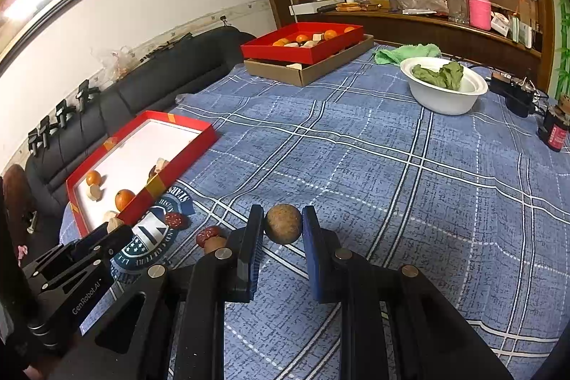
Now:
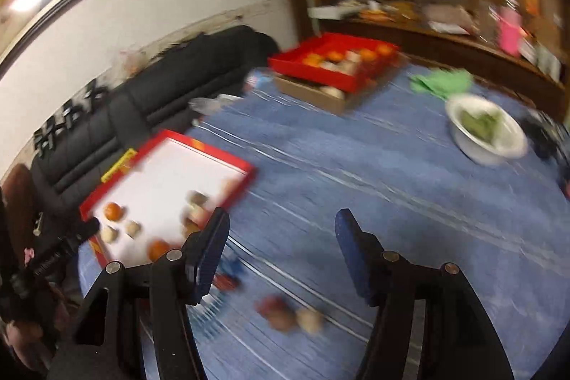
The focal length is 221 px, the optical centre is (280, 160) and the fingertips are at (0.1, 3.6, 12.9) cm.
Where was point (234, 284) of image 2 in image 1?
[181, 221]
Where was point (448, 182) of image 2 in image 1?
[402, 127]
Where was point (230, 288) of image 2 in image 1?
[176, 225]
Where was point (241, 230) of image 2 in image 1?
[196, 178]
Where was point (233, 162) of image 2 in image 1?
[198, 127]
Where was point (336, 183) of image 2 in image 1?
[286, 134]
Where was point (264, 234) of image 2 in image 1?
[215, 179]
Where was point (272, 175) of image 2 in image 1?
[230, 134]
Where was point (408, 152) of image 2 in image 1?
[362, 106]
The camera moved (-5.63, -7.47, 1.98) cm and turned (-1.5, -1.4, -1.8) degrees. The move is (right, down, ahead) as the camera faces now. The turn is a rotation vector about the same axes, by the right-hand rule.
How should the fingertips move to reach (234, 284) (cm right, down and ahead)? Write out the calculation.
Same point in image 1: (181, 221)
Lens distortion: too large to triangulate
Estimated depth ≈ 20.1 cm
Right of the camera ≈ -4.8 cm
Down from the camera ≈ 13.0 cm
Offset = (right, down, depth) - fingertips = (-4.8, 13.0, 20.1) - (0.1, 3.6, 12.9) = (-4.9, 9.4, 7.2) cm
Would the fingertips close on that exact spot? no
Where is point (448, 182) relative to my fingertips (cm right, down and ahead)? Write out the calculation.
Same point in image 1: (402, 127)
Lens distortion: too large to triangulate
Estimated depth ≈ 23.2 cm
Right of the camera ≈ 22.5 cm
Down from the camera ≈ 3.0 cm
Offset = (right, down, depth) - fingertips = (22.5, 3.0, 23.2) - (0.1, 3.6, 12.9) = (22.4, -0.6, 10.3) cm
Would the fingertips close on that exact spot? no
